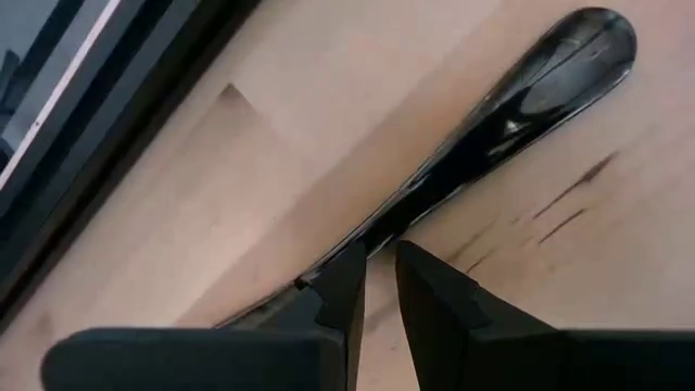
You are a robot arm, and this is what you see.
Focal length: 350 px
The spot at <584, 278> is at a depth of ten centimetres.
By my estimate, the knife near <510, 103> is nine centimetres from the camera.
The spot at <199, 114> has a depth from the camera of eleven centimetres.
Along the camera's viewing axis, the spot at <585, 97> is nine centimetres out.
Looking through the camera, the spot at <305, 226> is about eleven centimetres away.
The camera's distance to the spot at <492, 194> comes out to ten centimetres.
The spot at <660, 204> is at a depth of nine centimetres.
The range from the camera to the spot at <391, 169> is ten centimetres.
